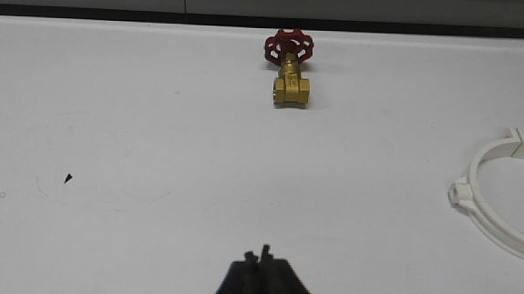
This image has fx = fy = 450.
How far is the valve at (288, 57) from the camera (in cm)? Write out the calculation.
Physical size ≈ 7.1 cm
Endpoints: (288, 32), (288, 101)
Apparent size = 101 − 32 = 69 px
Depth = focal length × physical size ÷ apparent size = 450 × 7.1 ÷ 69 = 46.3 cm
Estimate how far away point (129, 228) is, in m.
0.360
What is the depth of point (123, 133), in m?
0.420
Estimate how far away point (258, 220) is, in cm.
37.2
